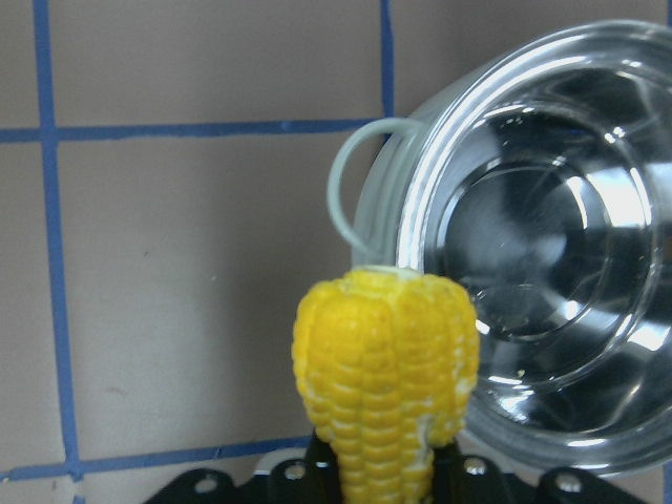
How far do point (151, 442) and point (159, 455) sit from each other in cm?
1.1

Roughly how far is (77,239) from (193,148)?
105 millimetres

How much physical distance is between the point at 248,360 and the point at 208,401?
0.042 metres

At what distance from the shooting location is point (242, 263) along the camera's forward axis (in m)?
0.360

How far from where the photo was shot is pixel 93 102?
0.339 m

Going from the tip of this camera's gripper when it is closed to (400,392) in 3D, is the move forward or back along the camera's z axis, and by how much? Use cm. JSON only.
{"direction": "back", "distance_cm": 4.3}

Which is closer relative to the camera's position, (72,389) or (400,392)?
(400,392)

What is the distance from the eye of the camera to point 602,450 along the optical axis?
0.911ft

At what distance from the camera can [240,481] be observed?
36.9cm

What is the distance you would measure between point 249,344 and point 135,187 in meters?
0.140

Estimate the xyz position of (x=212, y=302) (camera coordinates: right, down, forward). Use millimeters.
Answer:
(-93, 36, 359)

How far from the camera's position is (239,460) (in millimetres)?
369

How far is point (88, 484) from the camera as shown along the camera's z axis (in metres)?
0.357

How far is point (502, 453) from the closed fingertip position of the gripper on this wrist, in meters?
0.144

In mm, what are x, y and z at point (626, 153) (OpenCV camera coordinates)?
(201, -70, 339)

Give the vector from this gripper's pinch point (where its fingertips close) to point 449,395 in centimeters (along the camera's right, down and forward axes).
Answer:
(1.5, -2.2, -3.9)

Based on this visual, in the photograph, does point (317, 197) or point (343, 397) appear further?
point (317, 197)

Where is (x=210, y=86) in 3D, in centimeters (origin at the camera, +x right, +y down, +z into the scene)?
(-9.2, -11.9, 34.7)

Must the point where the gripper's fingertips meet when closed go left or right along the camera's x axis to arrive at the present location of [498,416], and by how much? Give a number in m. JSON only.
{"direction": "right", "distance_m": 0.074}

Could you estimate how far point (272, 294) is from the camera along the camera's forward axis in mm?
364

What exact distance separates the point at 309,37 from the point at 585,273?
269mm

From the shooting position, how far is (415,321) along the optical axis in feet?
0.391

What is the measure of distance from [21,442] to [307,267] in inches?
9.51

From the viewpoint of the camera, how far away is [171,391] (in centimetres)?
36.0

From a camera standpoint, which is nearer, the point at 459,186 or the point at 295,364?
the point at 295,364
